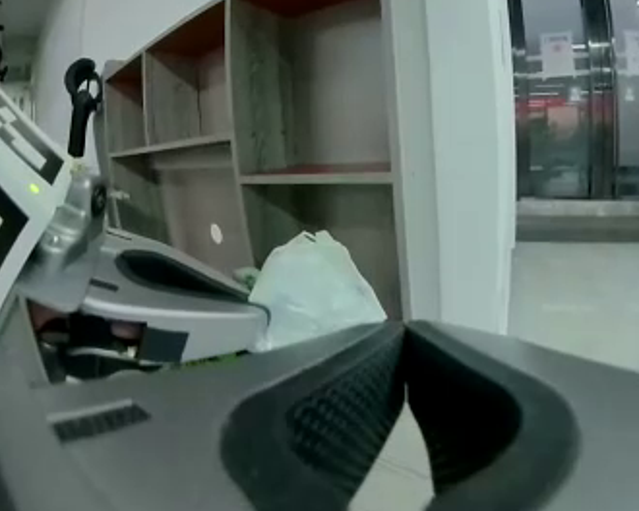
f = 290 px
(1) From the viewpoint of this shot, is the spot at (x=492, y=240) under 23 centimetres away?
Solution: no
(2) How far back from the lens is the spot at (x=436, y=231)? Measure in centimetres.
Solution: 38.5
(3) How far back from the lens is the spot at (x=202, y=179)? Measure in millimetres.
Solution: 712
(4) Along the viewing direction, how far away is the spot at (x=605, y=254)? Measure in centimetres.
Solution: 167.9
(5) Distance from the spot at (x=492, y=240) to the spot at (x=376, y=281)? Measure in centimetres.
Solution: 21.3
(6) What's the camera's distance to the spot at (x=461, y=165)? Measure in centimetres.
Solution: 34.2
